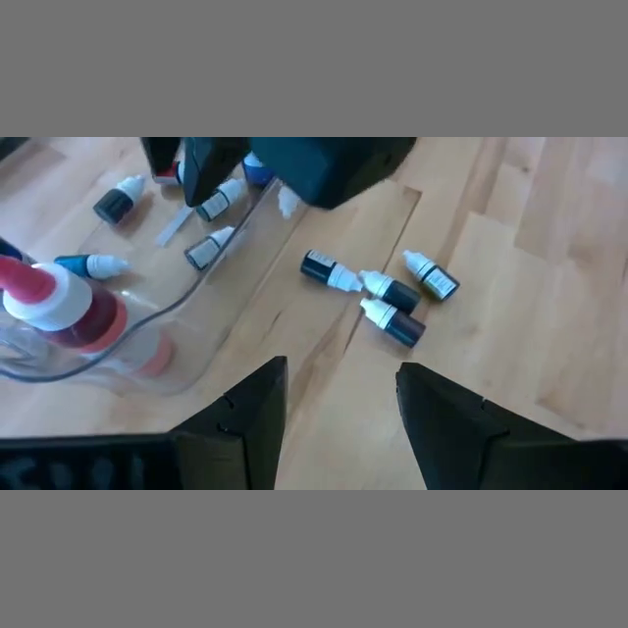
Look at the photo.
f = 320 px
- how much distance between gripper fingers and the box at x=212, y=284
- 16.9 centimetres
